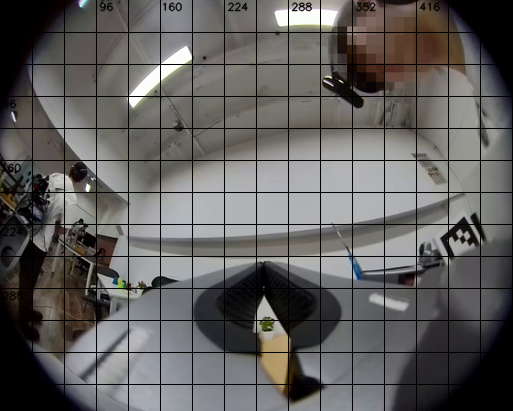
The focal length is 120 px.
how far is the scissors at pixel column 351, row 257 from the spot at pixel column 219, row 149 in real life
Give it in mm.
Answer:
2238
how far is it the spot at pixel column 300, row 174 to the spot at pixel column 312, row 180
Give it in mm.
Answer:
141
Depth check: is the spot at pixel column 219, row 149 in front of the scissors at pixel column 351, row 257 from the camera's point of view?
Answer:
No.
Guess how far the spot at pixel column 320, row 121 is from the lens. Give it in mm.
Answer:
1479
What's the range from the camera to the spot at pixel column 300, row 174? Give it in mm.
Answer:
1122
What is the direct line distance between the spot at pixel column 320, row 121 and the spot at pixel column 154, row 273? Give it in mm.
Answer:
3108
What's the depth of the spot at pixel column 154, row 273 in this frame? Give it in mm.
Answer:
1122
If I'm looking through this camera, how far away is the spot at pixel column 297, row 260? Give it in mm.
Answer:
838
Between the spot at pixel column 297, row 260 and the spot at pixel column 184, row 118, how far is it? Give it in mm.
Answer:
2605
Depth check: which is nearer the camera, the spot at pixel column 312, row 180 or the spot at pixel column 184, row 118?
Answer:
spot at pixel column 312, row 180
